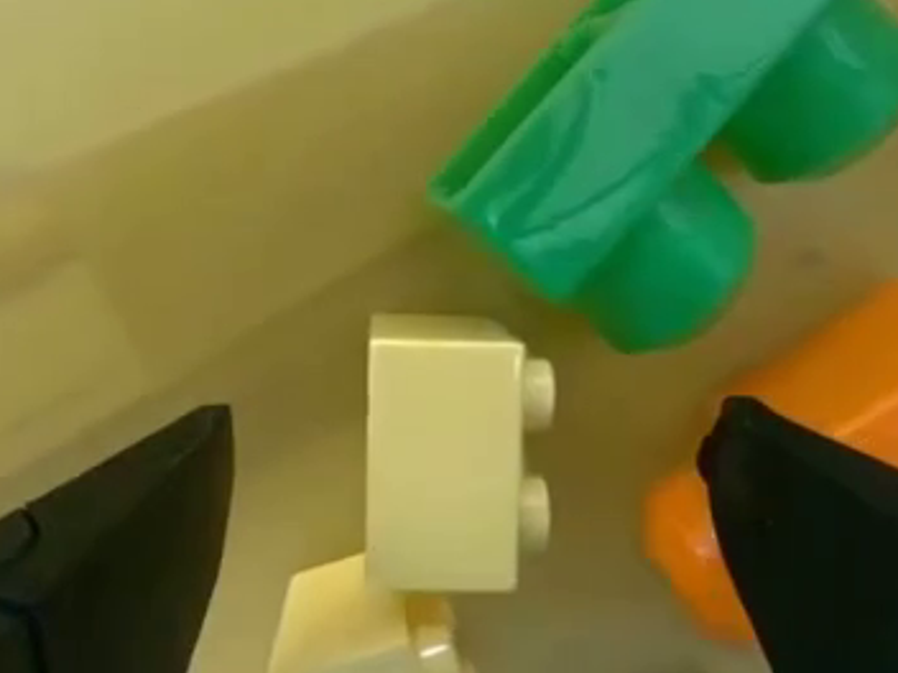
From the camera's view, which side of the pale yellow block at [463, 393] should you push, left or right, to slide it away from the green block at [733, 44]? right
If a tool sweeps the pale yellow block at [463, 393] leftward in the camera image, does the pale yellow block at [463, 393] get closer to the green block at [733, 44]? no
